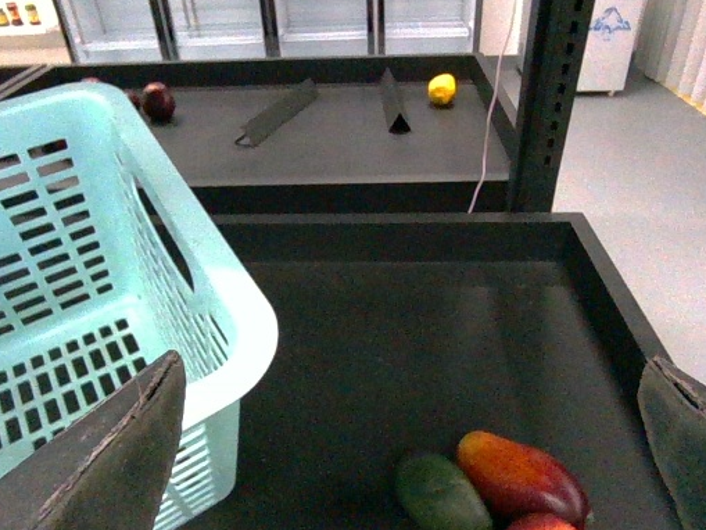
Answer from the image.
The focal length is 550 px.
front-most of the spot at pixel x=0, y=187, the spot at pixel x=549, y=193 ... the spot at pixel x=0, y=187
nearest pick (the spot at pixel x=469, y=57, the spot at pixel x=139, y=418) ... the spot at pixel x=139, y=418
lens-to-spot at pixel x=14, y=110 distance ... 36.2 centimetres
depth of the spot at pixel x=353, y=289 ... 77.9 centimetres
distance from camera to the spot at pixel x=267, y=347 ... 23.8 centimetres
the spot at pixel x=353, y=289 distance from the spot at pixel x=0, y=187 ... 46.7 centimetres
